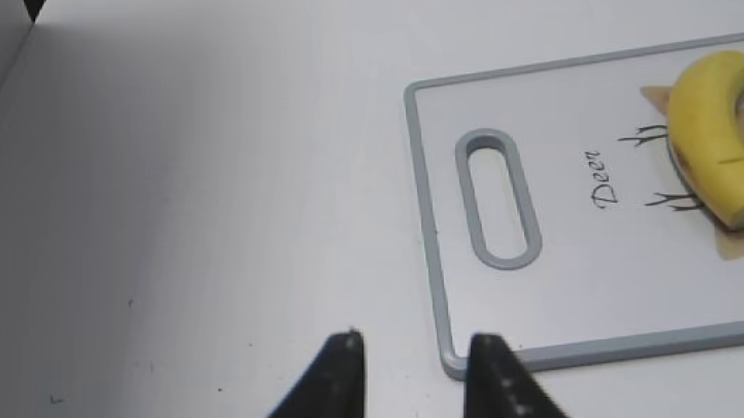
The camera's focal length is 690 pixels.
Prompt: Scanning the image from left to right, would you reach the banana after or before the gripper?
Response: after

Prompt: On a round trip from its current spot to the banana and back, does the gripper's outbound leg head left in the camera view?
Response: no

